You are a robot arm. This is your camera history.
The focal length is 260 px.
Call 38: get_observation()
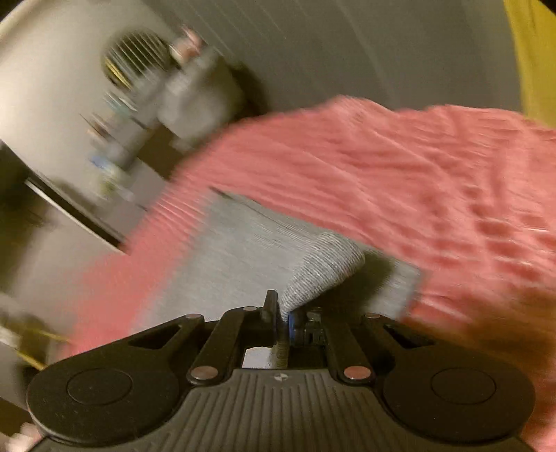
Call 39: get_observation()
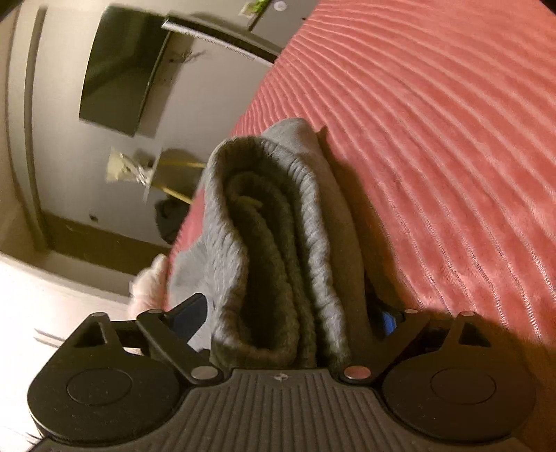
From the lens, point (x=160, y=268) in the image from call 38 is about 0.362 metres away.
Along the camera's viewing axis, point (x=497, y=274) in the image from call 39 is 0.090 metres out.
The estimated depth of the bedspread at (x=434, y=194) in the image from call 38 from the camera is 0.174 metres.
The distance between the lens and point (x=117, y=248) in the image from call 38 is 1.418 metres.
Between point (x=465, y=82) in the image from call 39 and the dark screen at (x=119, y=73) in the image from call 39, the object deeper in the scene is the dark screen at (x=119, y=73) in the image from call 39.
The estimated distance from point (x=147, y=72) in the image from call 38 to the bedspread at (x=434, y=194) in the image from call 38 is 1.886 metres.
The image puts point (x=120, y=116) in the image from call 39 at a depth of 1.562 metres.
